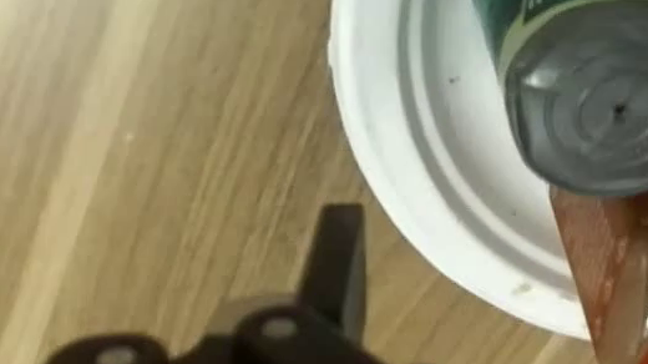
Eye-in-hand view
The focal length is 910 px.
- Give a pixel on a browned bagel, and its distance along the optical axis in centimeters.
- No browned bagel in view, so I can't say.
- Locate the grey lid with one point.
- (x=617, y=95)
